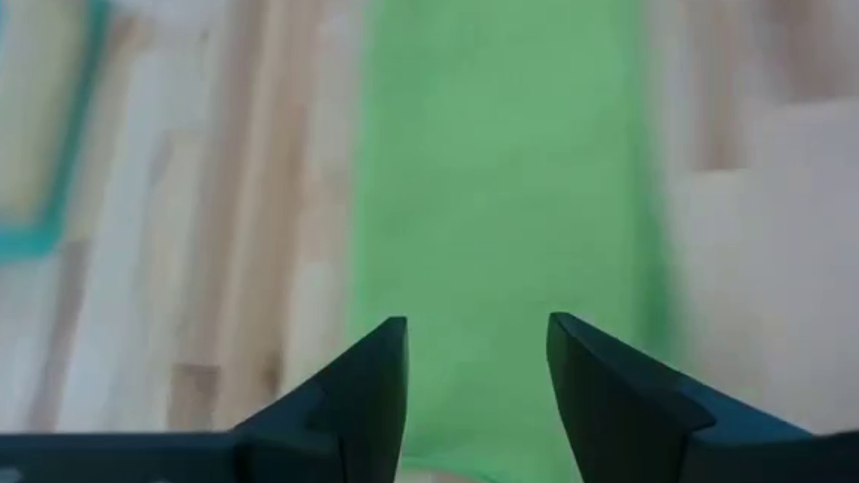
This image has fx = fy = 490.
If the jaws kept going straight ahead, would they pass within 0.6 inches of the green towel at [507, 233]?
No.
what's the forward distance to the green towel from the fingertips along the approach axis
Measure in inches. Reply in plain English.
Counting only the direction the gripper points, the green towel is ahead of the jaw tips by 5.2 inches.
